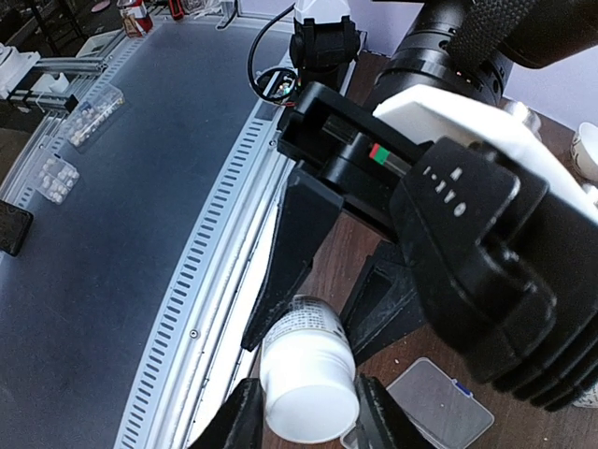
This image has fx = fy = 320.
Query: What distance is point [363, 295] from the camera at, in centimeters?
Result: 14.9 cm
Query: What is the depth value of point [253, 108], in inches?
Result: 18.5 in
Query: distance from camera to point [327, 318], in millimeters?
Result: 115 mm
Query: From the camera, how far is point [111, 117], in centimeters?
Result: 47.1 cm
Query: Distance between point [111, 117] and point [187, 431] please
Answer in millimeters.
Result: 506 mm
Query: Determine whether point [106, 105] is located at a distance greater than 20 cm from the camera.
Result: yes
